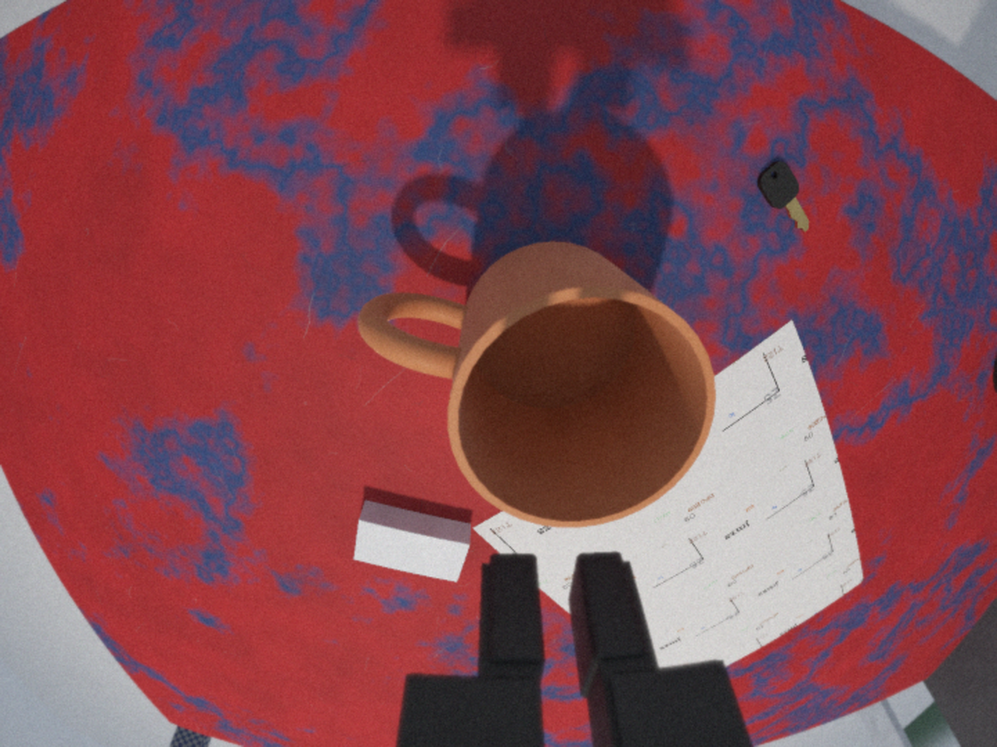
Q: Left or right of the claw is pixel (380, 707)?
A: Should be left.
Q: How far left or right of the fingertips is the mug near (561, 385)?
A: Looks like 0.7 inches right.
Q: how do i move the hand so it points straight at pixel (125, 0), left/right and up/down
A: 8.0 inches left and 7.7 inches up to line up with pixel (125, 0).
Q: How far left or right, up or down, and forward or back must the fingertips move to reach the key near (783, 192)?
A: That's 4.8 inches right, 3.0 inches up and 5.4 inches forward.
